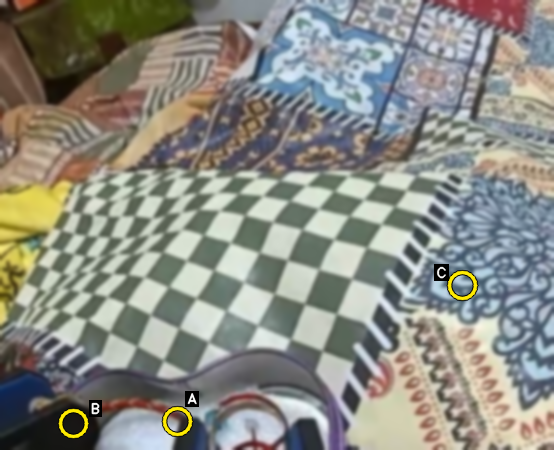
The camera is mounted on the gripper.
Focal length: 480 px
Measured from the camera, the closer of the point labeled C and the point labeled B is the point labeled B.
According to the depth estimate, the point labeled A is 5.9 inches from the camera.
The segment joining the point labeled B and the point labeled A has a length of 2.0 inches.
